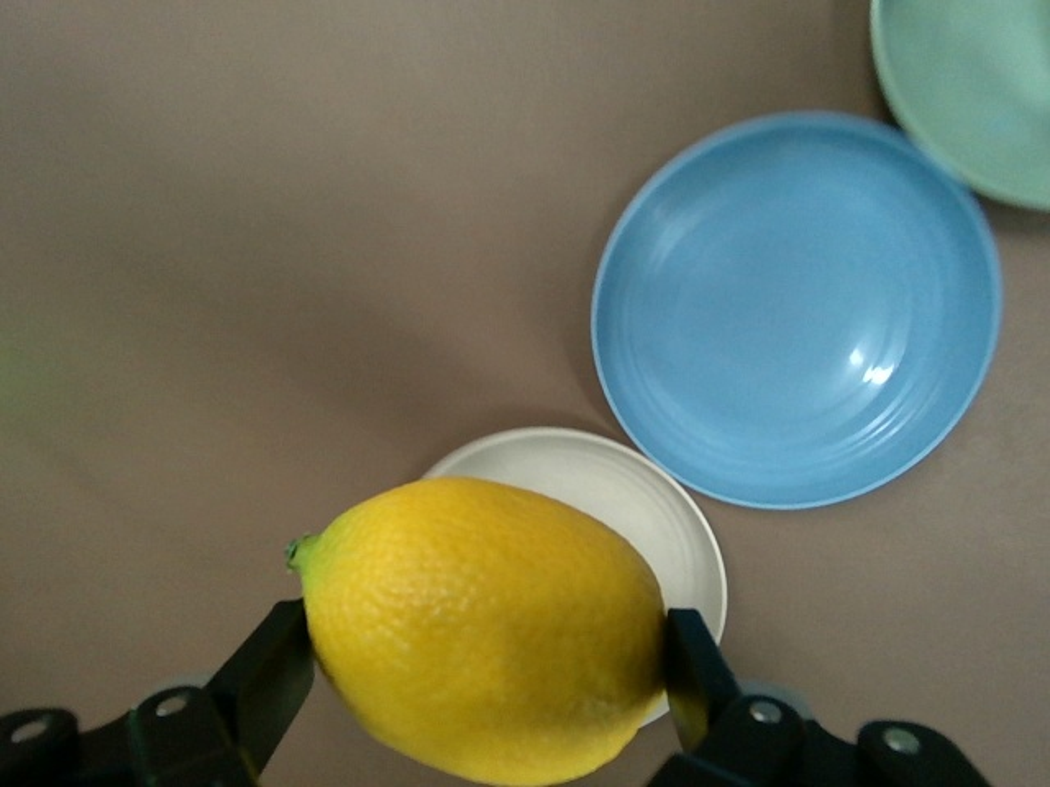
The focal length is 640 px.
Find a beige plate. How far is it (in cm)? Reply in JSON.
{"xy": [665, 509], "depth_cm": 36.2}
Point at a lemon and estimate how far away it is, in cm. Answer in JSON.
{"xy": [491, 632], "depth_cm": 12.2}
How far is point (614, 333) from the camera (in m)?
0.34
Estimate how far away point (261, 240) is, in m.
0.37
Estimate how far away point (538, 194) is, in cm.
34.8
